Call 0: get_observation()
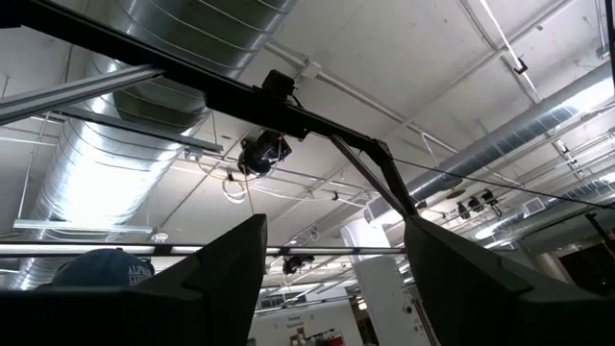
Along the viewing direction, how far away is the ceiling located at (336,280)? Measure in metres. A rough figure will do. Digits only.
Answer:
5.9
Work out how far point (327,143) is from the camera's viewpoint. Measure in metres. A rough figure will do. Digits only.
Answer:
3.2
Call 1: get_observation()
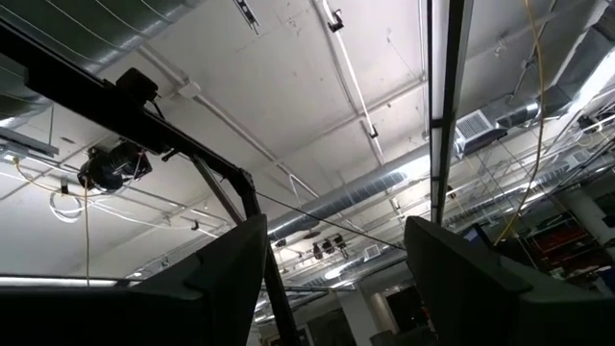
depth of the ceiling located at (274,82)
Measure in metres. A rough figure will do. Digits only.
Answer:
2.5
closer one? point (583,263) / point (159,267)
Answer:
point (159,267)
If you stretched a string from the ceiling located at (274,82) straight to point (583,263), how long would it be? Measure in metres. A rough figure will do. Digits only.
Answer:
6.8
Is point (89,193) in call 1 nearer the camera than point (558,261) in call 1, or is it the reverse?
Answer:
point (89,193) in call 1
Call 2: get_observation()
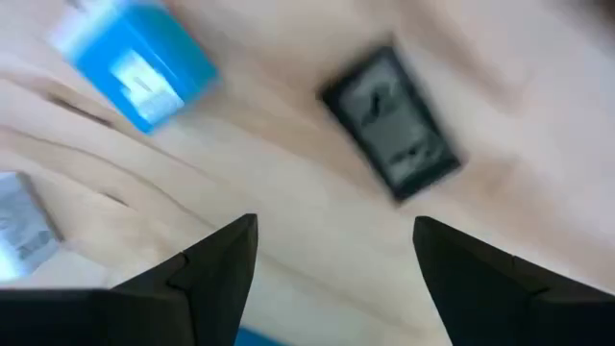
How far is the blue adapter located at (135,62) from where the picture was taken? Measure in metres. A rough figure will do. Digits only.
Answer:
0.1
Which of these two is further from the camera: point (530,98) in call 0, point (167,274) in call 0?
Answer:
point (530,98) in call 0
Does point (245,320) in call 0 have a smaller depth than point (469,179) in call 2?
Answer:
yes
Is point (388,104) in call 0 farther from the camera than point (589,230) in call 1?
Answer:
no
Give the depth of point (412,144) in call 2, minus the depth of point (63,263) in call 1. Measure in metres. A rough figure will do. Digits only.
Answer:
-3.4
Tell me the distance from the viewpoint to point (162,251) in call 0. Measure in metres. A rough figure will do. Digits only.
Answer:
2.3
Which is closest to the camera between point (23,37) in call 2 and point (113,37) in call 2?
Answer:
point (113,37) in call 2
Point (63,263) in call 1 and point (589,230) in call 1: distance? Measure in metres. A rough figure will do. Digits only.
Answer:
8.6
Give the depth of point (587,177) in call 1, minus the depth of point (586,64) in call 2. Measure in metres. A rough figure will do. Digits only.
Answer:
6.2
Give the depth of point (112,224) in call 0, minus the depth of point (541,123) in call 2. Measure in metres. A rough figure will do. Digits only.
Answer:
2.4
